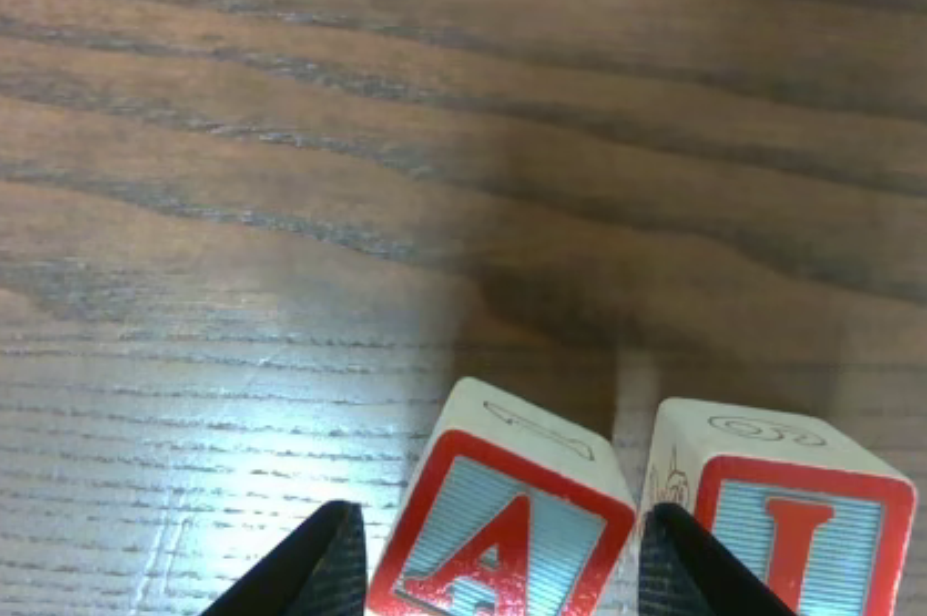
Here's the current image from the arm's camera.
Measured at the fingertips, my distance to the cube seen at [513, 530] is 4 millimeters.
